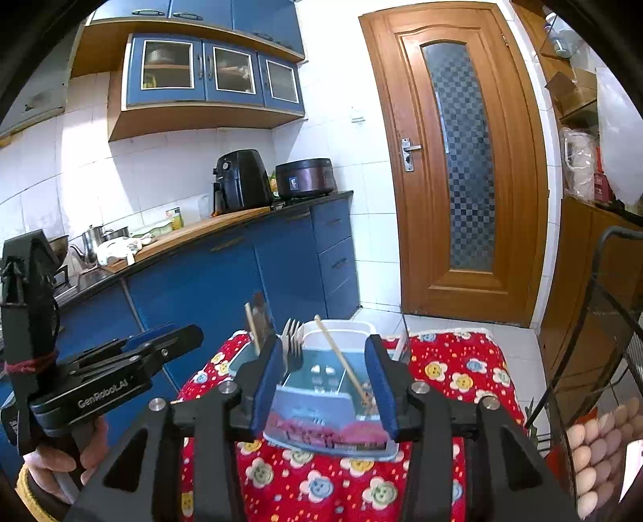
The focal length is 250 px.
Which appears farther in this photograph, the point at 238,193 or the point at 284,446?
the point at 238,193

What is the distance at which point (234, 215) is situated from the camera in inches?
32.71

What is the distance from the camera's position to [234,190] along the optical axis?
96.8cm

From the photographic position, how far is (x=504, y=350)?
1.007 meters

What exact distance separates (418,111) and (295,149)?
2.694 ft

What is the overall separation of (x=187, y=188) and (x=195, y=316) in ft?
2.487

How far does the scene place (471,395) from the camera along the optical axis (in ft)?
0.960

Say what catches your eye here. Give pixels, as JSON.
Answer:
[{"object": "white slotted plastic basket", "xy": [335, 327]}]

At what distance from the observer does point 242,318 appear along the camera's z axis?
2.735 feet

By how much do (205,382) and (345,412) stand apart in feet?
1.122

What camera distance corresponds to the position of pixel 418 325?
138.5 cm

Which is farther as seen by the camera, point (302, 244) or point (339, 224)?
point (339, 224)

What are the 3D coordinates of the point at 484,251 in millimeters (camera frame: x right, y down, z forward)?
(869, -148, 1111)

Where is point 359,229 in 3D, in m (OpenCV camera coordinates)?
(0.229, -0.302, 1.476)

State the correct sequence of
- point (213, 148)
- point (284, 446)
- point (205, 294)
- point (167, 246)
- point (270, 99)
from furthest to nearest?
point (213, 148)
point (270, 99)
point (205, 294)
point (167, 246)
point (284, 446)

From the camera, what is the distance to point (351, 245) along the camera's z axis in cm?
150.5

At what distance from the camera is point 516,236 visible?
97.2cm

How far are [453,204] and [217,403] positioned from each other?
1333mm
